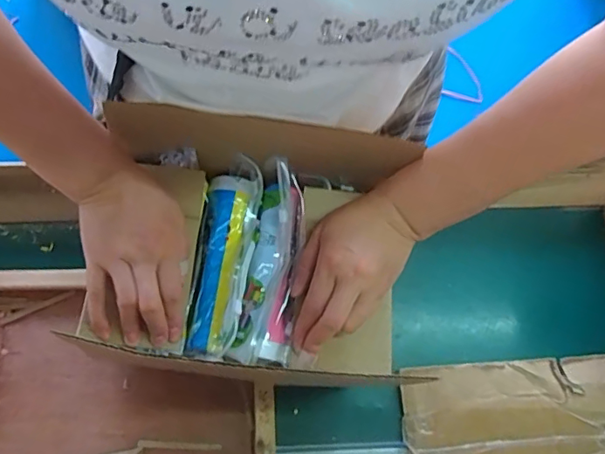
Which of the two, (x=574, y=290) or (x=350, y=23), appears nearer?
(x=350, y=23)

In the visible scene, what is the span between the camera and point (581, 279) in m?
0.650

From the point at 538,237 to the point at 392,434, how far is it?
0.312 meters

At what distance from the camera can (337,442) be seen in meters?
0.533

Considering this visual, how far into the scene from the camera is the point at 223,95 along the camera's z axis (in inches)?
14.50

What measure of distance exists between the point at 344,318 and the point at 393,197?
108 mm

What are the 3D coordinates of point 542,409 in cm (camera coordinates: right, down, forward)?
(23.9, 18.4, 55.8)

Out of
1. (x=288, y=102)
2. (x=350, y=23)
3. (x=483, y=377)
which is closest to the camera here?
(x=350, y=23)

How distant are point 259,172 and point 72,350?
27.4 cm

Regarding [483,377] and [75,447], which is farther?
[483,377]

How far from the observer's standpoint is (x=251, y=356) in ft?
1.349

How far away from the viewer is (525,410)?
55.6 cm

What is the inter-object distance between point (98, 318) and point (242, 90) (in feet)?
0.682

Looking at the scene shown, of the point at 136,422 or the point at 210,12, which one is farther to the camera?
the point at 136,422

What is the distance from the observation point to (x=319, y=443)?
1.739 ft

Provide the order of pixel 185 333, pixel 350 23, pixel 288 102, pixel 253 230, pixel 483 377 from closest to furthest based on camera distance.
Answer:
pixel 350 23 → pixel 288 102 → pixel 185 333 → pixel 253 230 → pixel 483 377

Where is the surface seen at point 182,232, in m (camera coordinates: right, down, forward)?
(-0.101, 0.004, 0.416)

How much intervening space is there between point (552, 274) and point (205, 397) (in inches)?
17.18

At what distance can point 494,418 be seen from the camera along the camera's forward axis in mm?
549

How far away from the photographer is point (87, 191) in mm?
388

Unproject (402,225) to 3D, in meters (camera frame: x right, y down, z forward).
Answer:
(0.079, -0.002, 0.434)

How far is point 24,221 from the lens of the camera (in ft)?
1.769

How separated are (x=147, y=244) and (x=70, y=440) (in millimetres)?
245
